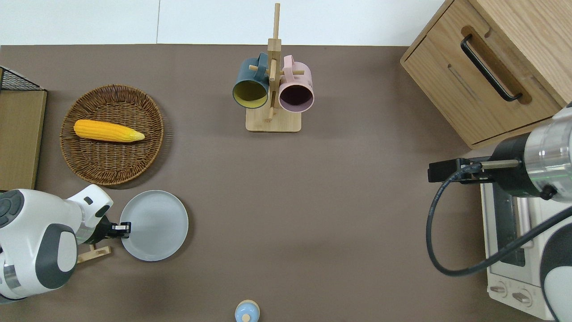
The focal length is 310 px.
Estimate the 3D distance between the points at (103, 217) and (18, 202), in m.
0.21
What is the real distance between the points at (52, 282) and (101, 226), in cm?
18.2
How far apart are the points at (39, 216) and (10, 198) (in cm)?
5.0
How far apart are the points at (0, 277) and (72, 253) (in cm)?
9.6
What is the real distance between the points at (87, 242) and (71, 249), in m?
0.13
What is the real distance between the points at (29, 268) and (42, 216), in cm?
8.4
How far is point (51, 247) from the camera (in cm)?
51.6
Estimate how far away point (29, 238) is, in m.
0.50
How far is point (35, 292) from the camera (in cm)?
50.8
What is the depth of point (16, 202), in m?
0.50
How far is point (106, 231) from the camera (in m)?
0.70
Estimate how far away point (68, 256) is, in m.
0.54
